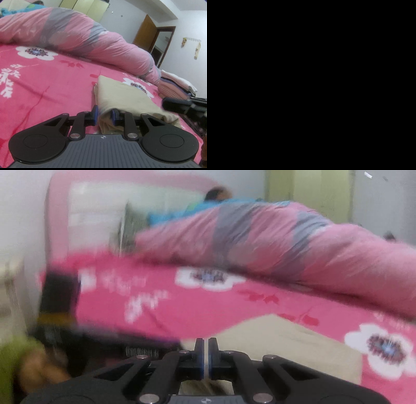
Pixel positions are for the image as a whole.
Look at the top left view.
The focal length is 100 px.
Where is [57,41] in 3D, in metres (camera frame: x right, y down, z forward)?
(-0.273, -0.254, 0.479)

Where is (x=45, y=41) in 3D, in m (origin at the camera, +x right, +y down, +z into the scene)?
(-0.336, -0.252, 0.447)

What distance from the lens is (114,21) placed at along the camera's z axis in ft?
7.229

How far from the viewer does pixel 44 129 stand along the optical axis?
0.060 metres

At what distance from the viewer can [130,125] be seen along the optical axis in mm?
73

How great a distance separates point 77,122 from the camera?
0.261 feet

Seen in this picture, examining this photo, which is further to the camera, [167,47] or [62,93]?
[167,47]

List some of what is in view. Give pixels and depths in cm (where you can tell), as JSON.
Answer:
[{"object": "pink flowered bed sheet", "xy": [45, 84], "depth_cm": 20.8}, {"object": "folded beige garment", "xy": [124, 98]}]

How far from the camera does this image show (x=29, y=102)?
13.2 centimetres

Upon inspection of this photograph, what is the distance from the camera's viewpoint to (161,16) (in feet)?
6.801

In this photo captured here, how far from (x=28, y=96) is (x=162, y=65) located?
8.128 feet

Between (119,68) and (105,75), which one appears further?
(119,68)

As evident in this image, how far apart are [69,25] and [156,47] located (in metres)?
2.948

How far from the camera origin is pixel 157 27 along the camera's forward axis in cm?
234.2

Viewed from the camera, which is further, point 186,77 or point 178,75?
point 178,75

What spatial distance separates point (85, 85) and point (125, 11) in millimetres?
2821

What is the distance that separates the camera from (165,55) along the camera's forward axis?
1946 millimetres

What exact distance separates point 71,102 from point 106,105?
3.23 inches
